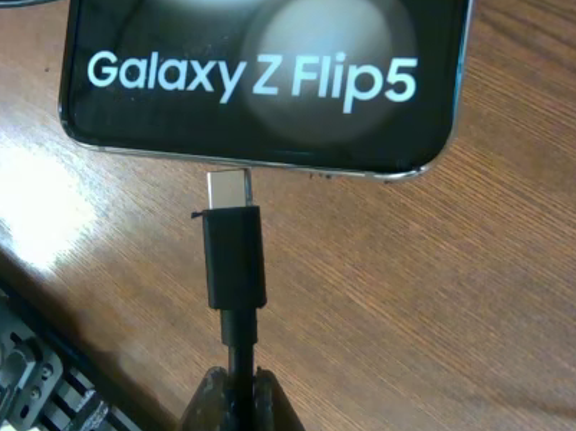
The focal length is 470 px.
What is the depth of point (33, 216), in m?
0.381
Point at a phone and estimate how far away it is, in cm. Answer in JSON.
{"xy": [282, 65], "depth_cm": 7.8}
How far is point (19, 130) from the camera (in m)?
0.391
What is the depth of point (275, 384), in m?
0.084
